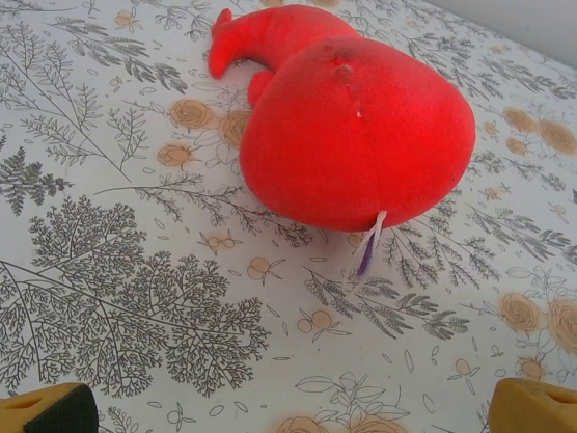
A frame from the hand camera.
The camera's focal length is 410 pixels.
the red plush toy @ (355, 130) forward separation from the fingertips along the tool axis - 0.122 m
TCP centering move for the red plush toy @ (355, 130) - 0.030 m to the right, 0.041 m up
